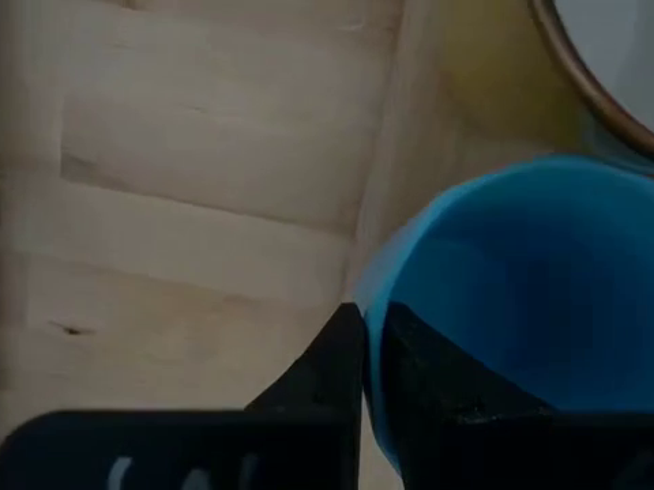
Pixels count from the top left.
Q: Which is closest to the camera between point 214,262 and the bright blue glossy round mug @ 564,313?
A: the bright blue glossy round mug @ 564,313
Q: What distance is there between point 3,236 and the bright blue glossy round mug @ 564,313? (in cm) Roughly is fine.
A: around 29 cm
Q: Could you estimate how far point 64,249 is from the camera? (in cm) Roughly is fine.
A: around 25 cm
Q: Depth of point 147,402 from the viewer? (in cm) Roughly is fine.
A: around 27 cm
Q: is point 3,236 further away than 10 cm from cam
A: yes
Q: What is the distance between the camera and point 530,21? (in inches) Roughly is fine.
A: around 8 in
